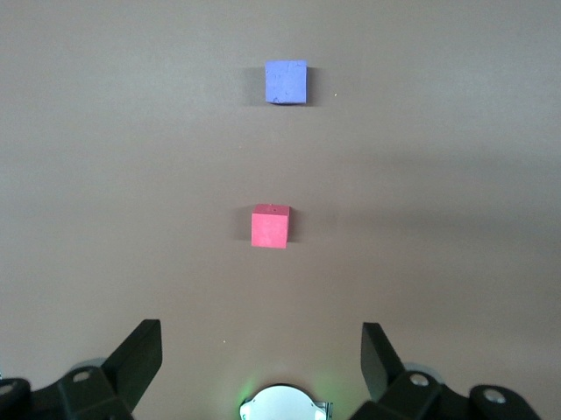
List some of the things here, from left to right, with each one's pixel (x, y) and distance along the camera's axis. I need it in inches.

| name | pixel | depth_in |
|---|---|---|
| pink cube | [269, 222] | 22.5 |
| blue cube | [286, 81] | 19.9 |

